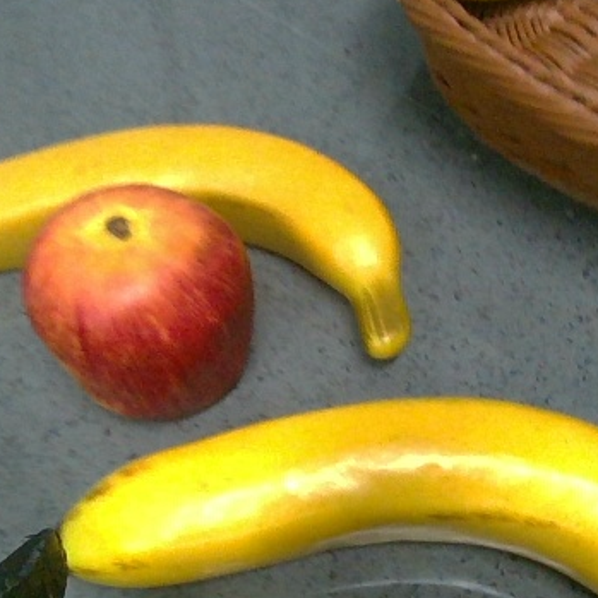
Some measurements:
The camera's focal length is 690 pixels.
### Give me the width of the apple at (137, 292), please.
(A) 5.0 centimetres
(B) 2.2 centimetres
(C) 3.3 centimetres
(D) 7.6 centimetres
(D) 7.6 centimetres

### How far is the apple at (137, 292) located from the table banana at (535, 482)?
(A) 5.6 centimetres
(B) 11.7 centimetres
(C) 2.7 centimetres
(B) 11.7 centimetres

